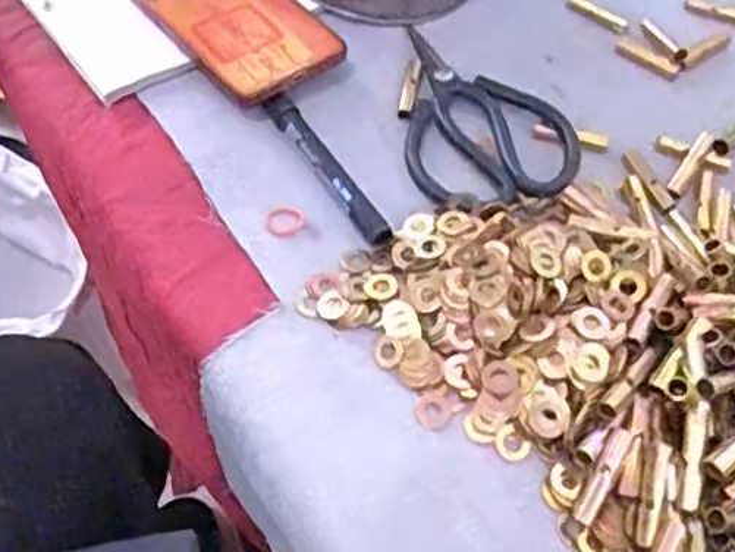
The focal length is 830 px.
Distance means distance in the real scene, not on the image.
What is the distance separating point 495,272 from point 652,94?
0.187m

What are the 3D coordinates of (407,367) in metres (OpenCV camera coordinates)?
(0.019, 0.043, 0.394)

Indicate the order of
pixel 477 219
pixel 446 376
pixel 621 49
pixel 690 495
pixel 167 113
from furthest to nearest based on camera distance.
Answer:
pixel 621 49 > pixel 167 113 > pixel 477 219 > pixel 446 376 > pixel 690 495

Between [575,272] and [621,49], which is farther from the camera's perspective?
[621,49]

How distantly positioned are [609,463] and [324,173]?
20.5 cm

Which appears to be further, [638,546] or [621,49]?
[621,49]

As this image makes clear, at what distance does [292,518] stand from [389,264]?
0.134m

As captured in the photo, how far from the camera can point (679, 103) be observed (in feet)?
1.642

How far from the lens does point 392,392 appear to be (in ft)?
1.285

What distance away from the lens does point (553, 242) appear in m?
0.413

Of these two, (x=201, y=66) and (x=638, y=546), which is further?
(x=201, y=66)

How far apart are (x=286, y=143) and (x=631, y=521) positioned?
258mm

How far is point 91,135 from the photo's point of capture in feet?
1.580

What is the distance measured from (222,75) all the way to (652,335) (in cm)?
27.0

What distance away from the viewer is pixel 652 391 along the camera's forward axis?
375mm

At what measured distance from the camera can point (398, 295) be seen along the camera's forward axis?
0.410m

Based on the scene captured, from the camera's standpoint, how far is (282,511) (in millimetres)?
376

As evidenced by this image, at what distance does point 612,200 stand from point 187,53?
0.257 metres

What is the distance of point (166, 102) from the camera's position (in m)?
0.481

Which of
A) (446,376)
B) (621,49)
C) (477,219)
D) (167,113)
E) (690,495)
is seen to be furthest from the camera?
(621,49)

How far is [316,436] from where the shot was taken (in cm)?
38.7

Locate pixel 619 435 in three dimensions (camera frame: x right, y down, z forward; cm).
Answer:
(10.9, 6.9, 36.3)

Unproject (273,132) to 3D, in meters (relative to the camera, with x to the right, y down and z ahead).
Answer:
(-0.053, -0.080, 0.465)
